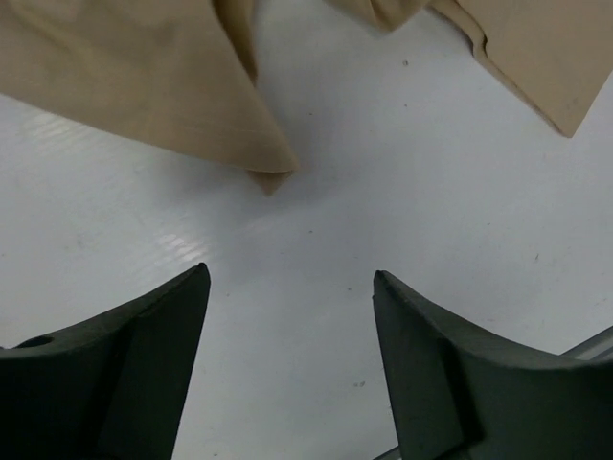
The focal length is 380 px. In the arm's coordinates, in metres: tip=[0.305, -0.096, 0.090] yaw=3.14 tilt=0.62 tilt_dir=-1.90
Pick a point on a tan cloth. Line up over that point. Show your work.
Tan cloth: pixel (548, 48)
Where the gripper would land: (265, 223)
Error right in the image ≈ 0.174 m
Error up in the image ≈ 0.102 m
Image right, in the arm's axes = (cos(yaw), sin(yaw)) = (cos(3.14), sin(3.14)) = (-1.000, 0.002)
Image up, in the arm's axes = (-sin(yaw), cos(yaw)) = (-0.002, -1.000)
Move = error right · image right + error up · image up = 0.174 · (-1.000, 0.002) + 0.102 · (-0.002, -1.000) = (-0.174, -0.102) m
Goal = tip + move = (0.305, -0.096) + (-0.174, -0.102) = (0.131, -0.198) m
Length of the move = √((-0.174)² + (-0.102)²) = 0.202 m
Lined up before moving (within 0.02 m)? 0.202 ≥ 0.02, so no
